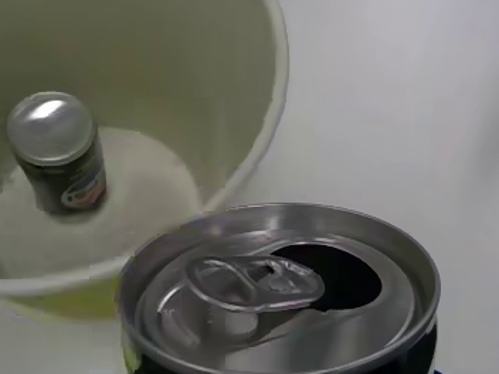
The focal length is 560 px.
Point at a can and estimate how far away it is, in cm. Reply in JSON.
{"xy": [58, 146], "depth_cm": 33.1}
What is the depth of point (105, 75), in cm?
39.2
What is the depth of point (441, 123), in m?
0.520
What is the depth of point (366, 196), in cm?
47.7
